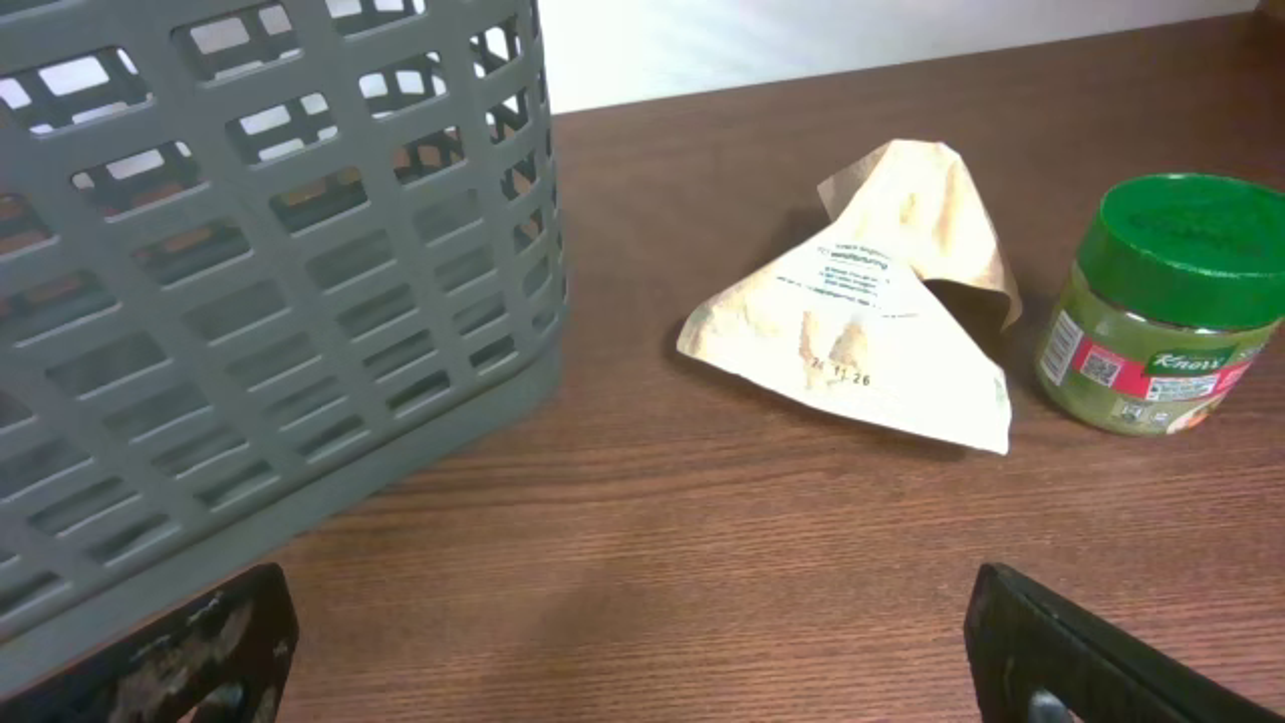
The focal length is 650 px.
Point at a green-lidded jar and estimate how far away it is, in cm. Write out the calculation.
Position in the image: (1165, 302)
Endpoints: (1122, 433), (1222, 176)
Apparent size = √((1222 − 1122)² + (433 − 176)²) = 276 px
Actual size ≈ 10.3 cm
Distance from the camera = focal length × actual size / apparent size = 650 × 10.3 / 276 = 24.3 cm
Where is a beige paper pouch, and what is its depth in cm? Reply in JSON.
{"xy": [874, 302], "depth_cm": 26.1}
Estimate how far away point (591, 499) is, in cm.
27.9
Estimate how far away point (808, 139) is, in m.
0.49
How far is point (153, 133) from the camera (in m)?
0.16
